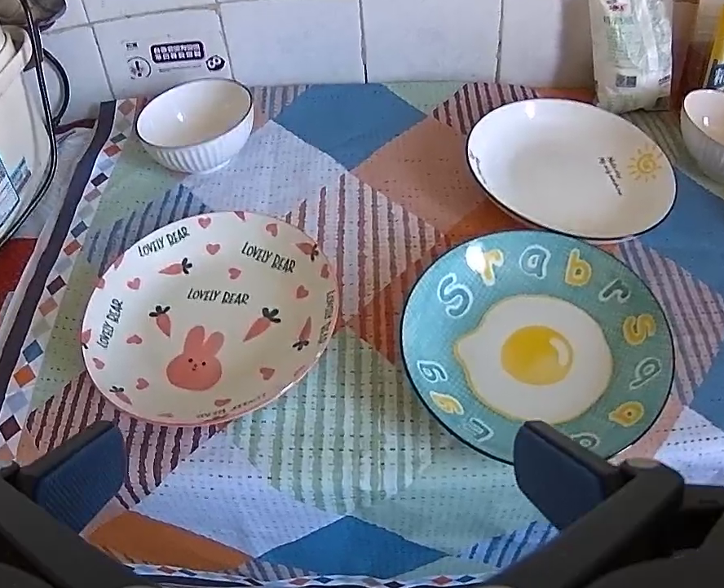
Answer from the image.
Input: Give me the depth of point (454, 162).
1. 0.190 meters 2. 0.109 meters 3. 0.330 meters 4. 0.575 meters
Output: 4
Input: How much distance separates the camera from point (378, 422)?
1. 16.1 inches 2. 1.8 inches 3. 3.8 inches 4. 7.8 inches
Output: 1
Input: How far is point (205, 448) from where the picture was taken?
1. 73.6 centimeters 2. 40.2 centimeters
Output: 2
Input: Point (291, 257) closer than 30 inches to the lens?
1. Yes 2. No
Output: 1
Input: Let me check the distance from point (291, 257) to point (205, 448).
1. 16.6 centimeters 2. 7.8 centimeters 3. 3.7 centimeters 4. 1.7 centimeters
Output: 1
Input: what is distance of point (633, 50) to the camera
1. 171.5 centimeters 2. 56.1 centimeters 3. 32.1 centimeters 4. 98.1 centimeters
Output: 2
